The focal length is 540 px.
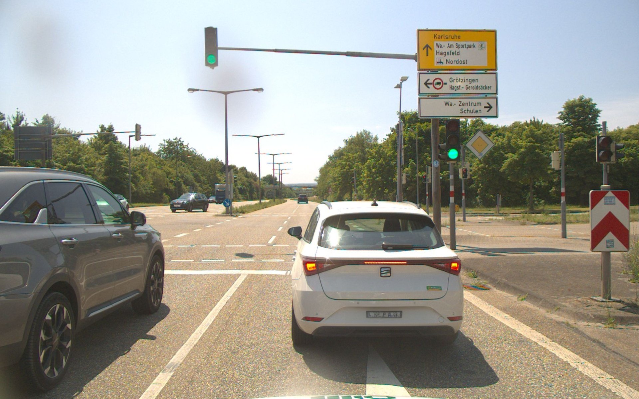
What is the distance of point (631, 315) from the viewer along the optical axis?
638 centimetres

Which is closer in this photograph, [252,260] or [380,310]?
[380,310]

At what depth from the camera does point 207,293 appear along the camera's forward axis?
8369 millimetres

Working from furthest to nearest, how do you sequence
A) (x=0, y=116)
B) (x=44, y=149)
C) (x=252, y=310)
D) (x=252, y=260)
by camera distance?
1. (x=0, y=116)
2. (x=44, y=149)
3. (x=252, y=260)
4. (x=252, y=310)

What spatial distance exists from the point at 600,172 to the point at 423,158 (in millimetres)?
18465

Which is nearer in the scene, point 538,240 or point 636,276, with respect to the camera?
point 636,276

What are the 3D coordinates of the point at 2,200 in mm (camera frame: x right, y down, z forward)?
(-2359, 34, 3939)

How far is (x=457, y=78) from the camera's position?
55.8 ft

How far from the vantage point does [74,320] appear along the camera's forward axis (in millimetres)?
4545

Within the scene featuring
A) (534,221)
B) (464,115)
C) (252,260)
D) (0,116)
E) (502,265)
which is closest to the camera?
(502,265)

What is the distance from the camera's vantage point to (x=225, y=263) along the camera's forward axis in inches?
474

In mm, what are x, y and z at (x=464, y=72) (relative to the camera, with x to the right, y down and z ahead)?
(4414, -3730, 17032)

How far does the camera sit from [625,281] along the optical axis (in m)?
8.60

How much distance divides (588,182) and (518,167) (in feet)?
36.1

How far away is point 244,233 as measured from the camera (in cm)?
2159

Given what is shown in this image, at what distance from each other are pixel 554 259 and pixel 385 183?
174 feet

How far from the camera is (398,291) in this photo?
471 centimetres

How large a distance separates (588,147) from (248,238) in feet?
152

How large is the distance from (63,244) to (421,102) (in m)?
13.9

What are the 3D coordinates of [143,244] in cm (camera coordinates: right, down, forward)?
(-212, 54, 630)

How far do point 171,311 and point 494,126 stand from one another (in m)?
64.4

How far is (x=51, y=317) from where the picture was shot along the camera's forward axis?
13.3 feet

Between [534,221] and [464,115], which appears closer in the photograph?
[464,115]
